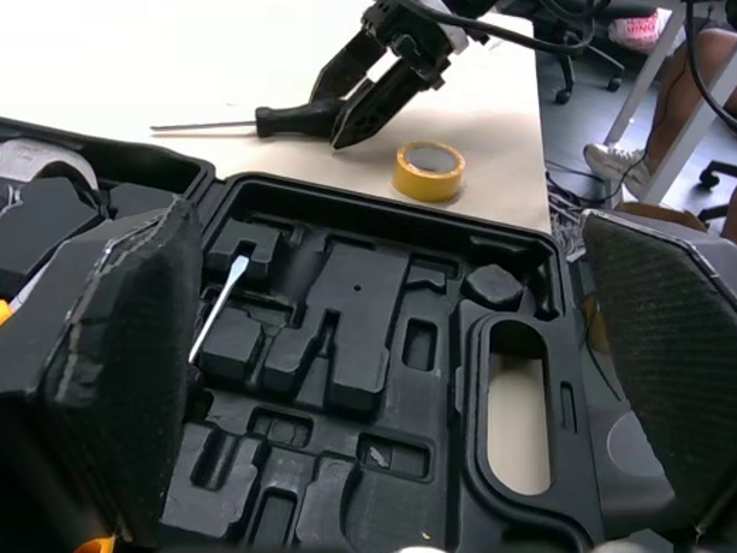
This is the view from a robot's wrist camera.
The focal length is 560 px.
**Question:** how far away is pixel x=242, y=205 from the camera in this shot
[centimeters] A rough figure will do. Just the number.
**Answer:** 31

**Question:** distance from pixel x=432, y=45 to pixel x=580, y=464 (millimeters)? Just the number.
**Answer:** 271

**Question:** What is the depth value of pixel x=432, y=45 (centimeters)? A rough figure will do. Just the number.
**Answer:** 36

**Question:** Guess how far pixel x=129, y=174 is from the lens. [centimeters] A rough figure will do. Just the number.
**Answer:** 32

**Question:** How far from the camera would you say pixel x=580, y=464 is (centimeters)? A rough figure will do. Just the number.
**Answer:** 21

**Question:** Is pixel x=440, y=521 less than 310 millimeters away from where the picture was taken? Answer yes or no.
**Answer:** yes

